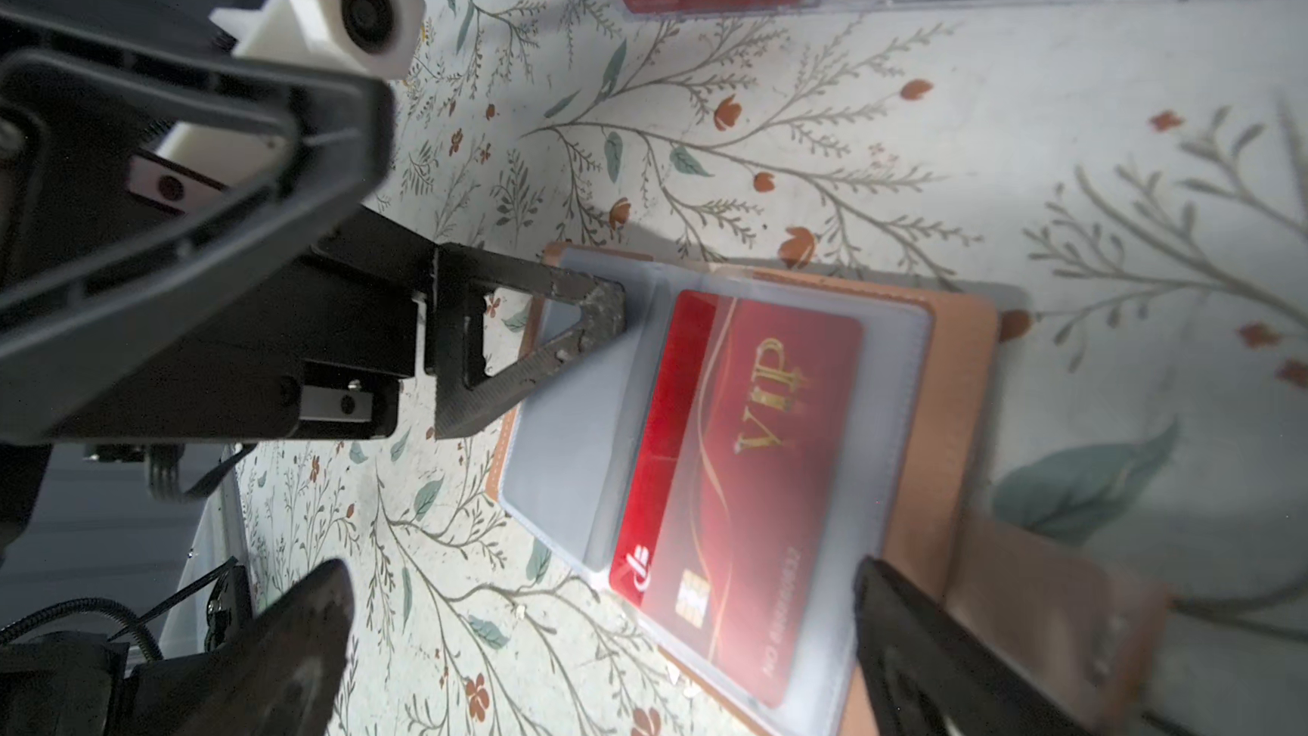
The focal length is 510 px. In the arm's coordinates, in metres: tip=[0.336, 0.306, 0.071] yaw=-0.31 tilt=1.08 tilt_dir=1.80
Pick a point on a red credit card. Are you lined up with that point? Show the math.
Red credit card: at (740, 447)
Going straight down, the gripper lands at: (734, 572)
Offset right in the image ≈ 0.006 m
Offset up in the image ≈ 0.028 m
Image right, in the arm's axes = (cos(yaw), sin(yaw)) = (cos(-0.31), sin(-0.31)) = (0.952, -0.305)
Image up, in the arm's axes = (-sin(yaw), cos(yaw)) = (0.305, 0.952)
Move = offset right × image right + offset up × image up = 0.006 × (0.952, -0.305) + 0.028 × (0.305, 0.952) = (0.014, 0.025) m
Goal = tip + move = (0.336, 0.306) + (0.014, 0.025) = (0.350, 0.331) m
Distance to move = √(0.014² + 0.025²) = 0.029 m
Lined up (within 0.02 m)? 0.029 ≥ 0.02, so no
